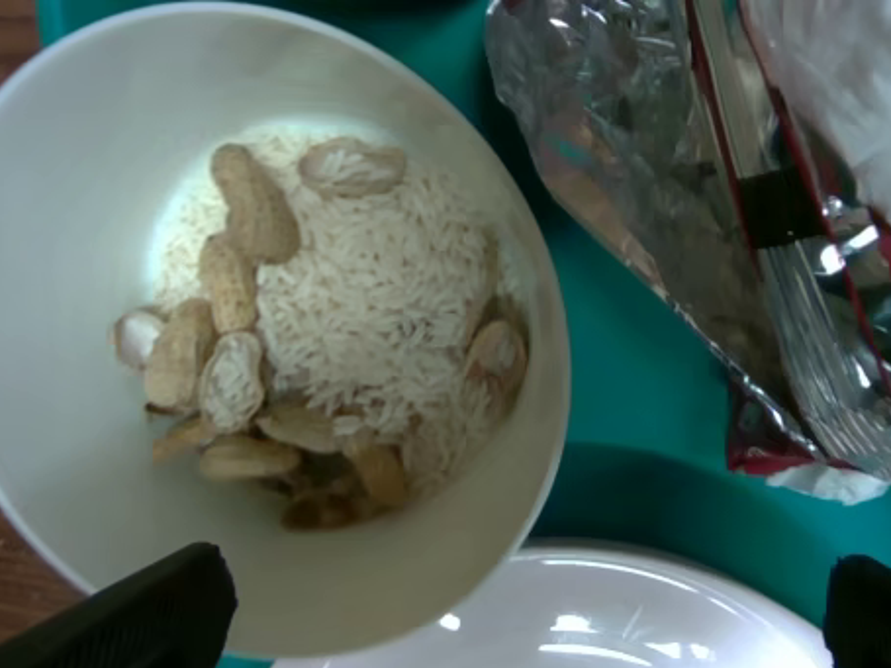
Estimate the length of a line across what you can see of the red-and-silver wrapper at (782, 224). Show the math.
Actual span ≈ 3.5 cm
Edges: (668, 300), (851, 179)
Span in pixels = √((851 − 668)² + (300 − 179)²) = 219 px
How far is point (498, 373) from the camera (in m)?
0.146
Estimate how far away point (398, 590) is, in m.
0.127
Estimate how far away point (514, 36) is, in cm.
11.8
